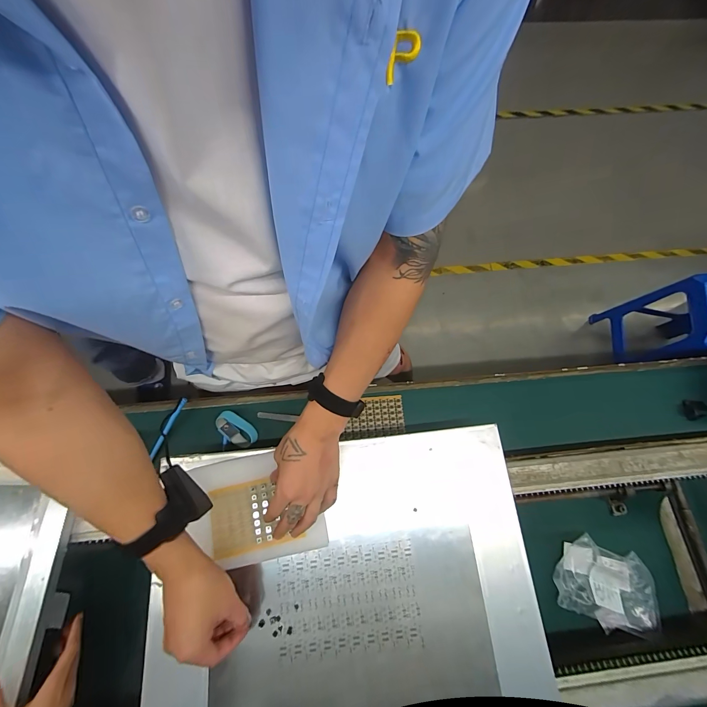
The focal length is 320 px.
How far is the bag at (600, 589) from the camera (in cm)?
56.2
